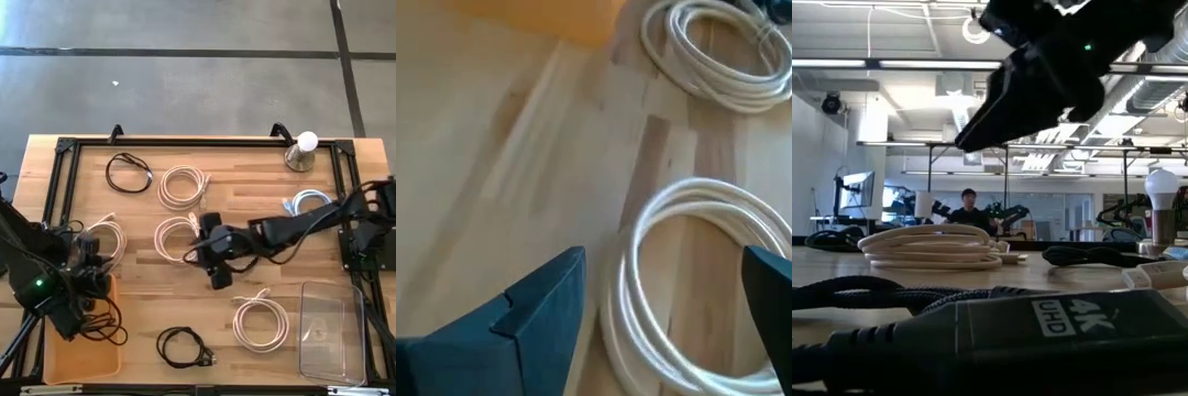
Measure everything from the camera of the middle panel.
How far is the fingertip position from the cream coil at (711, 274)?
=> about 138 millimetres
